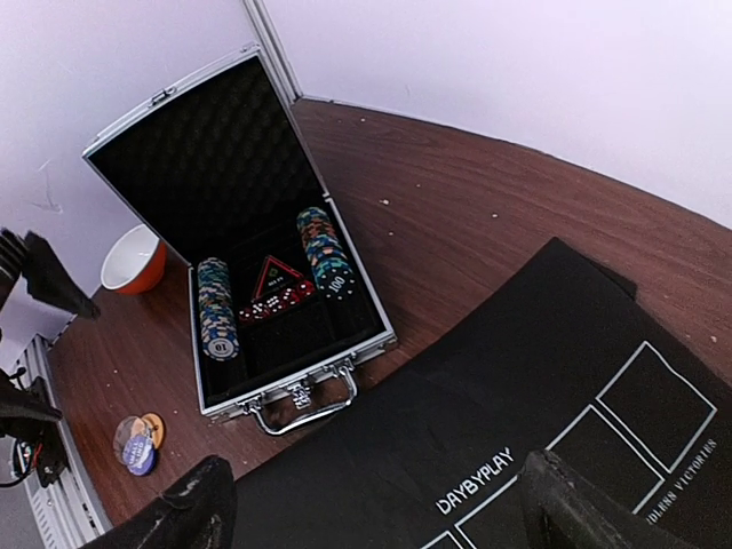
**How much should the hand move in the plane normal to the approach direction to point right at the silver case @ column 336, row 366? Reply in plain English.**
You'd move 33 mm left and 126 mm down.

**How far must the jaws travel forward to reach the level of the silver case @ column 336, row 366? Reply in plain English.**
Around 217 mm to go.

